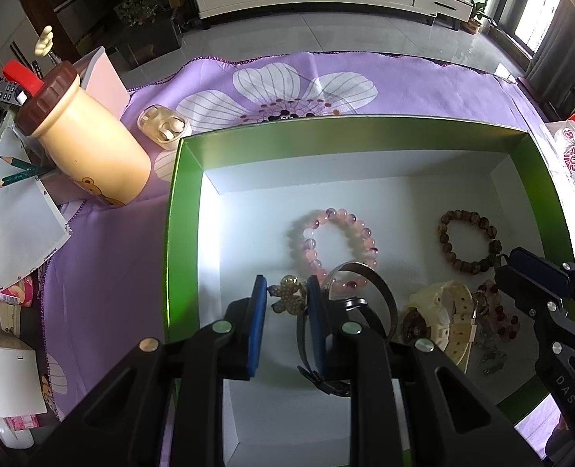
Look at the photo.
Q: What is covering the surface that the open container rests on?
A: It is covered by a purple cloth with a pattern of large white flowers.
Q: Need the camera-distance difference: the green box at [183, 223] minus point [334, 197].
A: -6.3 centimeters
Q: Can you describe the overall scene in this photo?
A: A dark robotic gripper holds a small gold-coloured ornament above an open container with a green rim and a pale interior. Beaded bracelets and other accessories lie inside the container. Various household items, including a yellow container with a brown top, sit around it.
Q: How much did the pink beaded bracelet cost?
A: The photo can't show what the bracelet cost, so I can't tell.
